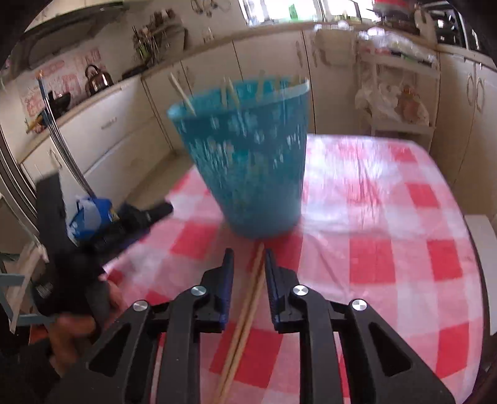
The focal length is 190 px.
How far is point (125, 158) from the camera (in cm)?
104.5
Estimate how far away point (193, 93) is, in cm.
102.6
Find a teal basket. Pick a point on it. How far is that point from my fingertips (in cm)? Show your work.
Where the fingertips would meet: at (251, 260), depth: about 12.9 cm
Teal basket: at (248, 155), depth: about 13.8 cm
Ahead = object depth - fingertip depth = 13.8 - 12.9 = 0.9 cm
Right of the fingertips: about -0.2 cm
Down from the fingertips: about -7.6 cm
Total distance = sqrt(ahead^2 + right^2 + down^2) = sqrt(0.9^2 + (-0.2)^2 + (-7.6)^2) = 7.7 cm
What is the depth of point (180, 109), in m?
0.165
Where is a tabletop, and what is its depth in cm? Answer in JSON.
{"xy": [388, 217], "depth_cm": 20.0}
